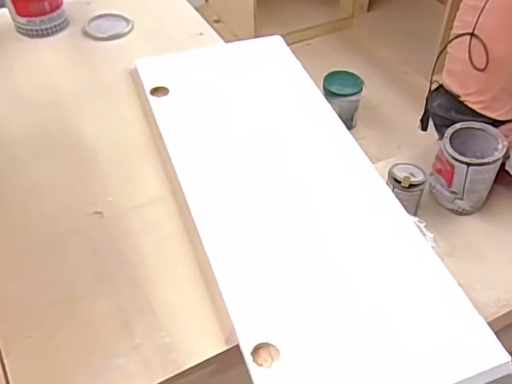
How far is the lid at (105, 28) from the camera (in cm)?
103.0
